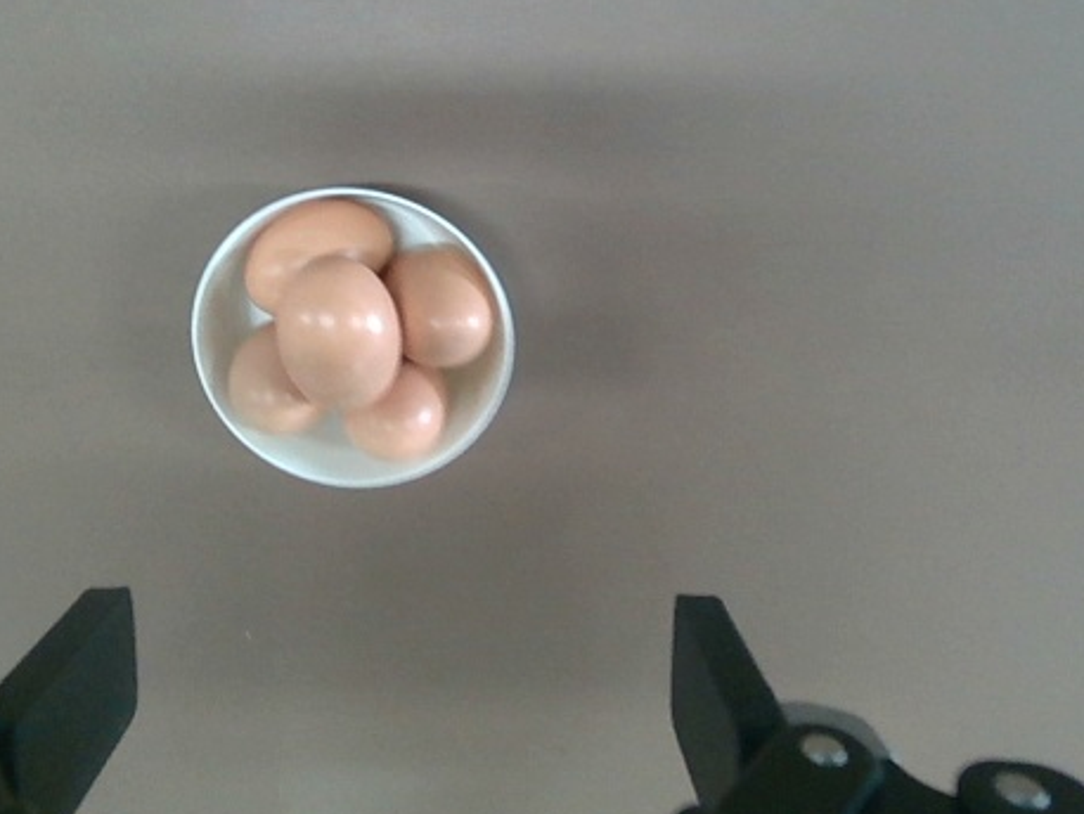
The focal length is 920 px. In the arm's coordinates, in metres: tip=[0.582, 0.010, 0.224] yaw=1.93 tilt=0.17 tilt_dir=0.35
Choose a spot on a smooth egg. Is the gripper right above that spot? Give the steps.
Smooth egg: pixel (334, 315)
Going straight down, the gripper lands at: (440, 312)
Gap right in the picture ≈ -0.036 m
Gap up in the picture ≈ 0.005 m
Picture right, in the arm's axes = (cos(yaw), sin(yaw)) = (cos(1.93), sin(1.93)) = (-0.352, 0.936)
Picture up, in the arm's axes = (-sin(yaw), cos(yaw)) = (-0.936, -0.352)
Move = gap right · picture right + gap up · picture up = -0.036 · (-0.352, 0.936) + 0.005 · (-0.936, -0.352) = (0.008, -0.035) m
Target = tip + move = (0.582, 0.010) + (0.008, -0.035) = (0.590, -0.025) m
Distance to move = √(0.008² + (-0.035)²) = 0.036 m
Lined up (within 0.02 m)? 0.036 ≥ 0.02, so no
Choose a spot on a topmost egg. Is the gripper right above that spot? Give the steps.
Topmost egg: pixel (334, 225)
Going straight down, the gripper lands at: (440, 312)
Gap right in the picture ≈ -0.038 m
Gap up in the picture ≈ 0.030 m
Picture right, in the arm's axes = (cos(yaw), sin(yaw)) = (cos(1.93), sin(1.93)) = (-0.352, 0.936)
Picture up, in the arm's axes = (-sin(yaw), cos(yaw)) = (-0.936, -0.352)
Move = gap right · picture right + gap up · picture up = -0.038 · (-0.352, 0.936) + 0.030 · (-0.936, -0.352) = (-0.015, -0.046) m
Target = tip + move = (0.582, 0.010) + (-0.015, -0.046) = (0.567, -0.036) m
Distance to move = √((-0.015)² + (-0.046)²) = 0.048 m
Lined up (within 0.02 m)? 0.048 ≥ 0.02, so no
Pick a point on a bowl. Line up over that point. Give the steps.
Bowl: pixel (318, 455)
Going straight down, the gripper lands at: (440, 312)
Gap right in the picture ≈ -0.049 m
Gap up in the picture ≈ -0.060 m
Picture right, in the arm's axes = (cos(yaw), sin(yaw)) = (cos(1.93), sin(1.93)) = (-0.352, 0.936)
Picture up, in the arm's axes = (-sin(yaw), cos(yaw)) = (-0.936, -0.352)
Move = gap right · picture right + gap up · picture up = -0.049 · (-0.352, 0.936) + (-0.060) · (-0.936, -0.352) = (0.073, -0.025) m
Target = tip + move = (0.582, 0.010) + (0.073, -0.025) = (0.655, -0.015) m
Distance to move = √(0.073² + (-0.025)²) = 0.077 m
Lined up before moving (within 0.02 m)? 0.077 ≥ 0.02, so no
